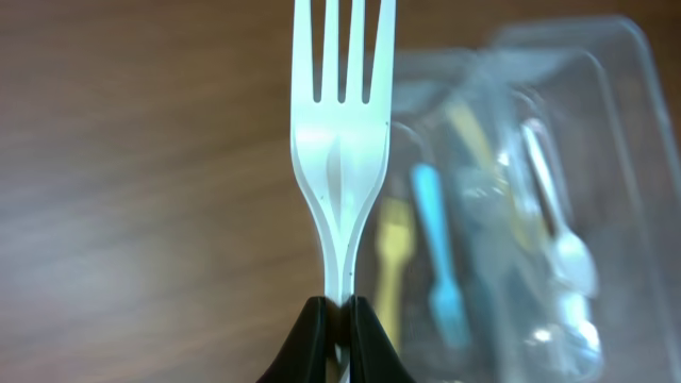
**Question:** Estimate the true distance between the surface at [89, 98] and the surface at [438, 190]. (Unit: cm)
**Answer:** 30.3 cm

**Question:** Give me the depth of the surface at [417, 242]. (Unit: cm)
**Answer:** 31.0 cm

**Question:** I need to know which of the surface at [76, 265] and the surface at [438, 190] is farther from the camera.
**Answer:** The surface at [438, 190]

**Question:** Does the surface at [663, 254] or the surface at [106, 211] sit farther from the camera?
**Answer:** The surface at [663, 254]

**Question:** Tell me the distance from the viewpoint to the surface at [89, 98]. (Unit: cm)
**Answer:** 27.2 cm

